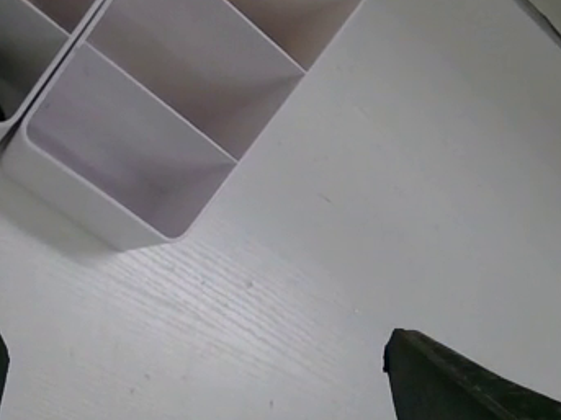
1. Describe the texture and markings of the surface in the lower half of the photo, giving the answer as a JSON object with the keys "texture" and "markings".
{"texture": "fine wood-grain-like lines", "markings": "a few small dark specks"}
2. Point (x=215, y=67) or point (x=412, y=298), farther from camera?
point (x=412, y=298)
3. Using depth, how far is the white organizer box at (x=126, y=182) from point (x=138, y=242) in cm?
around 5.1 centimetres
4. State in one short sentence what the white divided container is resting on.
The white divided container is on a pale, light-coloured surface.
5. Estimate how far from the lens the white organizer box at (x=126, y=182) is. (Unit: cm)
around 37.6 centimetres
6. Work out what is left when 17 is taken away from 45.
28
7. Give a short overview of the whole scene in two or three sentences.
A pale, light-coloured surface fills most of the view, with a white divided organizer at the upper left and part of another beside it. The compartments that can be seen into look mostly empty. Dark gripper parts show at the lower right and the left edge.
